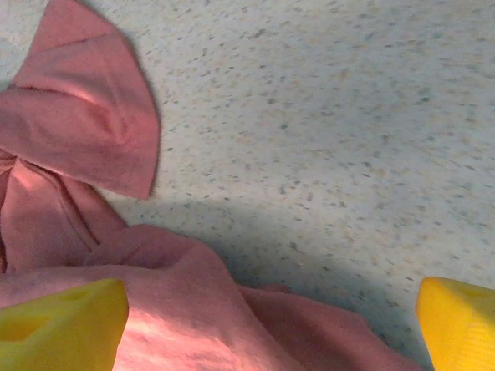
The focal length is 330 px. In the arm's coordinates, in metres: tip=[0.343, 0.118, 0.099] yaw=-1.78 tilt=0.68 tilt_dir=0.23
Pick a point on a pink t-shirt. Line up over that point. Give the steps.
Pink t-shirt: at (78, 133)
Where the gripper would land: (323, 260)
Gap right in the image ~ -0.162 m
Gap up in the image ~ 0.081 m
Image right, in the arm's axes = (cos(yaw), sin(yaw)) = (cos(-1.78), sin(-1.78)) = (-0.208, -0.978)
Image up, in the arm's axes = (-sin(yaw), cos(yaw)) = (0.978, -0.208)
Move = gap right * image right + gap up * image up = -0.162 * (-0.208, -0.978) + 0.081 * (0.978, -0.208) = (0.113, 0.142) m
New position = tip + move = (0.343, 0.118) + (0.113, 0.142) = (0.456, 0.260) m
Distance to move = sqrt(0.113**2 + 0.142**2) = 0.181 m
Lined up before the move (within 0.02 m)? 0.181 >= 0.02, so no
